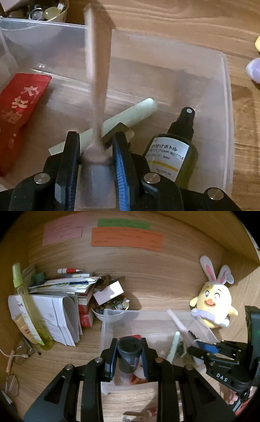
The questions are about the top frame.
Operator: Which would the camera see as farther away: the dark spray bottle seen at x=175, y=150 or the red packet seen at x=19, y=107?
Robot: The red packet, by depth.
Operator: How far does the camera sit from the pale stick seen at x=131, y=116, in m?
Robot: The depth is 0.190 m.
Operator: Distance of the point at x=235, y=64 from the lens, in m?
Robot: Roughly 0.280 m.
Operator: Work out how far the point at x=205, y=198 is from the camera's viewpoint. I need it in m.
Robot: About 0.074 m.
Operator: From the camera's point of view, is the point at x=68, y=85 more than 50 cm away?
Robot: no
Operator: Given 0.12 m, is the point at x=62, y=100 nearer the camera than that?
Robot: no
